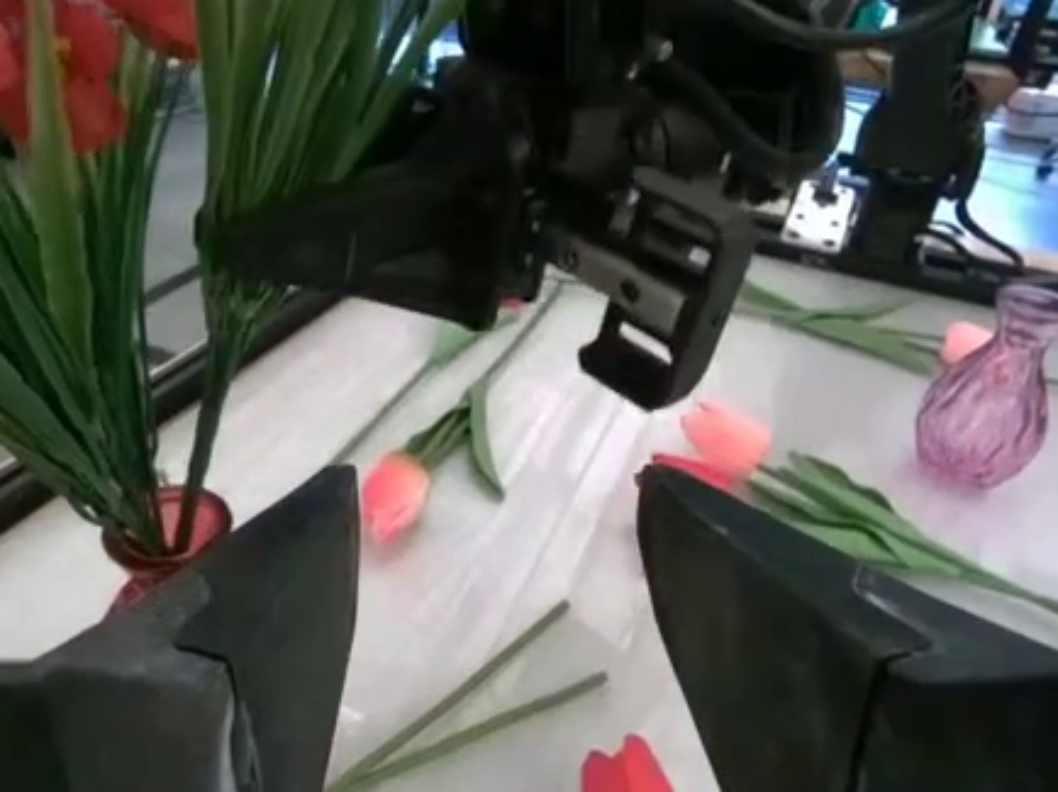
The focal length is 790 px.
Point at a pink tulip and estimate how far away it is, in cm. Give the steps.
Pixel: (396, 493)
Edge pixels: (369, 477), (418, 518)
Apparent span = √((418 − 369)² + (518 − 477)²) = 64 px
Real span ≈ 3.1 cm
Distance from the camera = focal length × real span / apparent span = 790 × 3.1 / 64 = 38.3 cm
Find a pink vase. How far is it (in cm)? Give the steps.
Pixel: (986, 400)
Edge pixels: (963, 487), (1021, 285)
Apparent span = √((1021 − 963)² + (487 − 285)²) = 210 px
Real span ≈ 11.4 cm
Distance from the camera = focal length × real span / apparent span = 790 × 11.4 / 210 = 42.9 cm
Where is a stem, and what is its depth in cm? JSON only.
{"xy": [569, 693], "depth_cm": 31.7}
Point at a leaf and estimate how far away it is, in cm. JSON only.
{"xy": [481, 454], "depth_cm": 43.6}
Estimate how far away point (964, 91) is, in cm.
59.8
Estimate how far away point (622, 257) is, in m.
0.205
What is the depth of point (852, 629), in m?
0.062
